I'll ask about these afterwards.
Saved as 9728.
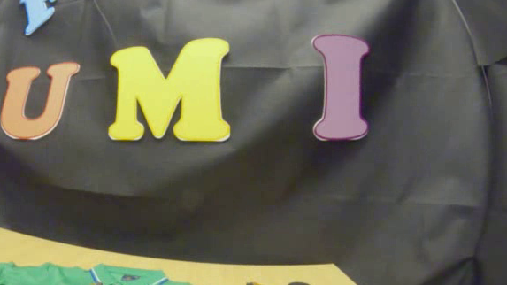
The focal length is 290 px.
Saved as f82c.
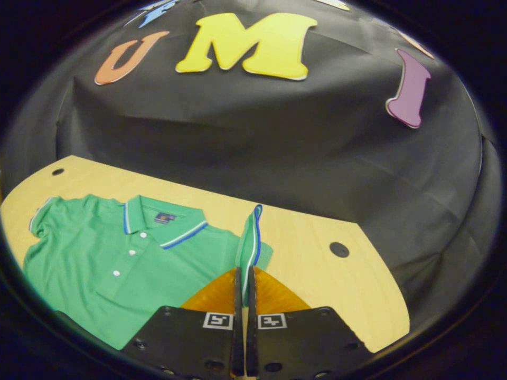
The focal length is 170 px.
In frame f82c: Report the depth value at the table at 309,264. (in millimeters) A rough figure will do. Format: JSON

{"value_mm": 262}

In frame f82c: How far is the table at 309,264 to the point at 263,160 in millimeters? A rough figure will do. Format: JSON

{"value_mm": 272}

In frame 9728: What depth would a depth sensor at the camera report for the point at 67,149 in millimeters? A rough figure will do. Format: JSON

{"value_mm": 681}

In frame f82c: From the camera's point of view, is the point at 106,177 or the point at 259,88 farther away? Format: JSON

{"value": "point at 106,177"}

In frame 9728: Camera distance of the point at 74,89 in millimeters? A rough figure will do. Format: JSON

{"value_mm": 711}

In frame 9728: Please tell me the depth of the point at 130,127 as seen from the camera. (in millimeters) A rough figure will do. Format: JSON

{"value_mm": 697}

